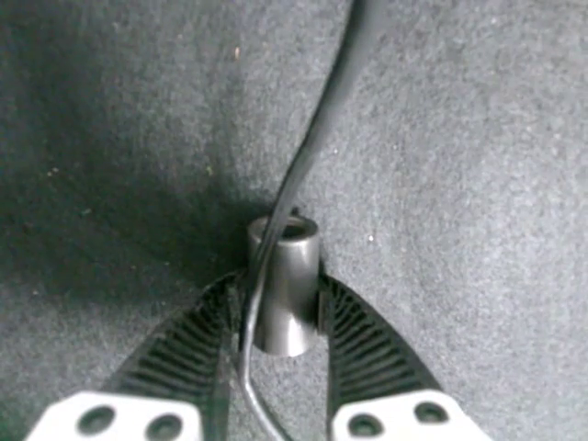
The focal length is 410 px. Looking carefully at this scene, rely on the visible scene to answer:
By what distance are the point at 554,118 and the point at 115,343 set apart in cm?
13.3

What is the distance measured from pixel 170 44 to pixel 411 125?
0.196 ft

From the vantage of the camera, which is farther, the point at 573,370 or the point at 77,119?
the point at 573,370

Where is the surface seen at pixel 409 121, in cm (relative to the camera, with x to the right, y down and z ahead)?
(2.6, -2.4, 10.1)

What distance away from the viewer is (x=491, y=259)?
0.113m

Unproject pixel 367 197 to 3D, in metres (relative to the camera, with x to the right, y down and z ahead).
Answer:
(0.016, -0.006, 0.108)

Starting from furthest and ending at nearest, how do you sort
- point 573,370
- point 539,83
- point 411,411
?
point 573,370 > point 539,83 > point 411,411

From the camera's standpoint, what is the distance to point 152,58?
97mm

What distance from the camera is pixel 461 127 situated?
0.333 feet

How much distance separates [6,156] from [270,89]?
0.069m

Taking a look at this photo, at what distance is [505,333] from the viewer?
0.121 m

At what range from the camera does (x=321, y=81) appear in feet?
0.322

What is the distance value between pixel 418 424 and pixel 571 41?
0.090m

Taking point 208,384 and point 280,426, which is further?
point 280,426

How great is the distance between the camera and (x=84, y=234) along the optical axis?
0.367 ft

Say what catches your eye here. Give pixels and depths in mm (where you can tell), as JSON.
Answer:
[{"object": "black cable", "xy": [322, 120]}, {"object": "dark grey tubular sleeve", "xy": [284, 262], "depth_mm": 104}]

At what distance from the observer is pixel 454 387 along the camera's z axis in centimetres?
12.8

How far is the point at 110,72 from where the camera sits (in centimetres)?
9.8
